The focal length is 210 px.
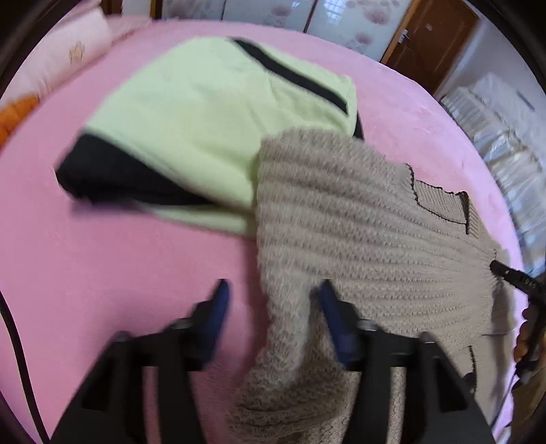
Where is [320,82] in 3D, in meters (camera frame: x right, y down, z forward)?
(0.056, -0.174, 0.197)

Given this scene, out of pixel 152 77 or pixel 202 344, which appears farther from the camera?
pixel 152 77

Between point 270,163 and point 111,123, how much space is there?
0.121 meters

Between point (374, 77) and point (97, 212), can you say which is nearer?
point (97, 212)

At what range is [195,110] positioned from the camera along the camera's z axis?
140 mm

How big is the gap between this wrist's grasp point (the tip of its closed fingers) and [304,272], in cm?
2.6

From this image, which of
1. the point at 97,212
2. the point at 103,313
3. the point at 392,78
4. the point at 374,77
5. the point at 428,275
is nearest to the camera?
the point at 103,313

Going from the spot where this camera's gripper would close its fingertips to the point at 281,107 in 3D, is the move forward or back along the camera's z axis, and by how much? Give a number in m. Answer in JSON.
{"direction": "forward", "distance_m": 0.046}

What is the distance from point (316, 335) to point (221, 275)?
0.069m

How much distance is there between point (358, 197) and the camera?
13.1 cm

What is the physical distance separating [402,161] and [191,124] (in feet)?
0.905

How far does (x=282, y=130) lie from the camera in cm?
15.5

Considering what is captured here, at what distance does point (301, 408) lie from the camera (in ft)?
0.270

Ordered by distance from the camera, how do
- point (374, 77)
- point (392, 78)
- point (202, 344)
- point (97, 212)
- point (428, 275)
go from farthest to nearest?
point (392, 78)
point (374, 77)
point (428, 275)
point (97, 212)
point (202, 344)

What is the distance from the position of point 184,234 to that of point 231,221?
0.113ft

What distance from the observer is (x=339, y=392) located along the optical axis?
8.5cm

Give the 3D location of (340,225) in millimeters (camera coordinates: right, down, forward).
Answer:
(43, -4, 130)

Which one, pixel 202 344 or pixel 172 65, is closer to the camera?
pixel 202 344

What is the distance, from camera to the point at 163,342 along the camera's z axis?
61 mm

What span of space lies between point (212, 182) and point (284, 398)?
133 millimetres

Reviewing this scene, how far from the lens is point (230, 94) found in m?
0.162

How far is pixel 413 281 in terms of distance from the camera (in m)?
0.143

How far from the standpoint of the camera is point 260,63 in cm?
20.9

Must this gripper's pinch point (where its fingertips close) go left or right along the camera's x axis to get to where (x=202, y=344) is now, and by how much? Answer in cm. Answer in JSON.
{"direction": "left", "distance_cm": 2.6}

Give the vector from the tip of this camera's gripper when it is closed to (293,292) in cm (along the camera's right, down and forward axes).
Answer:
(1.1, -0.4, -2.4)

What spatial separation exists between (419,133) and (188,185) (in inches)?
18.74

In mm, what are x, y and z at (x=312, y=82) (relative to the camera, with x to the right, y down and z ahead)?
(45, -172, 196)
